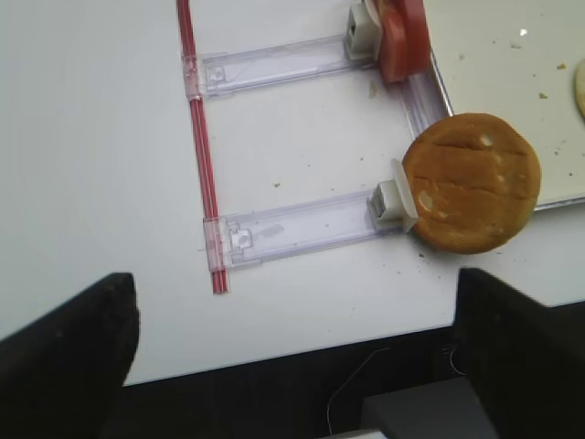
<question>Per the end effector's camera, does it need to go up or down to point at the red strip at (189,50)?</question>
<answer>Up</answer>
<question>how far is the red strip at (189,50) off the gripper centerline, left or right? No need to be exact. Say it as you would aloud.</question>
<answer>Eighty-four millimetres left</answer>
<question>If the hand keeps moving straight where it points, how far until the fingertips are level with the red strip at (189,50)? No need to be exact. Say it as you would aloud.</question>
<answer>Two hundred ninety millimetres</answer>
